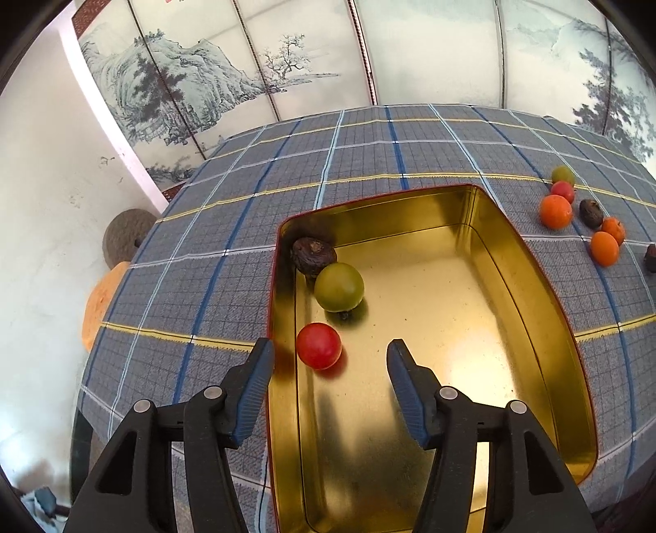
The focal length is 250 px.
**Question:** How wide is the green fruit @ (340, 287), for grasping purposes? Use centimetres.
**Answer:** roughly 3.6 centimetres

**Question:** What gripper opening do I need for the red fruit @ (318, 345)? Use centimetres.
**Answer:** roughly 3.2 centimetres

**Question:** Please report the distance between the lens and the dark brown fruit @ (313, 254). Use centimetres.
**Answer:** roughly 20.2 centimetres

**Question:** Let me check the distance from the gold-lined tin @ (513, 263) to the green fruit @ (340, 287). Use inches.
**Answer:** roughly 5.3 inches

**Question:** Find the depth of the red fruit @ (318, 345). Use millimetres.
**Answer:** roughly 155 millimetres

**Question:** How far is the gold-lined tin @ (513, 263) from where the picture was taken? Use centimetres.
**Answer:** roughly 15.3 centimetres

